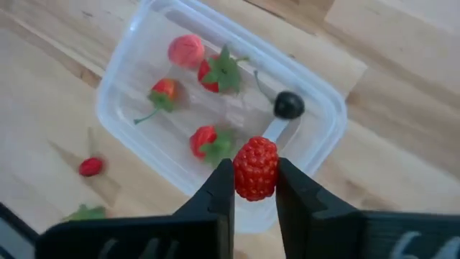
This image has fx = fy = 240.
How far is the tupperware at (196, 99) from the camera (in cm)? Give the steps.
True size ≈ 17.5 cm
Edges: (116, 49), (313, 173)
Size in the image = √((313 - 116)² + (173 - 49)²) = 233 px
Depth = focal length × true size / size in the image = 240 × 17.5 / 233 = 18.0 cm
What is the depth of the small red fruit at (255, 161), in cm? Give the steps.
True size ≈ 2.9 cm
Edges: (255, 137), (255, 200)
Size in the image = 200 - 137 = 63 px
Depth = focal length × true size / size in the image = 240 × 2.9 / 63 = 11.0 cm
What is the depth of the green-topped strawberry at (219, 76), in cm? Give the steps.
True size ≈ 3.7 cm
Edges: (215, 92), (228, 49)
Size in the image = √((228 - 215)² + (92 - 49)²) = 45 px
Depth = focal length × true size / size in the image = 240 × 3.7 / 45 = 19.7 cm
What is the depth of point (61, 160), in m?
0.28
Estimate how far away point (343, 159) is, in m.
0.20
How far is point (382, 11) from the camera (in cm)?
18.1
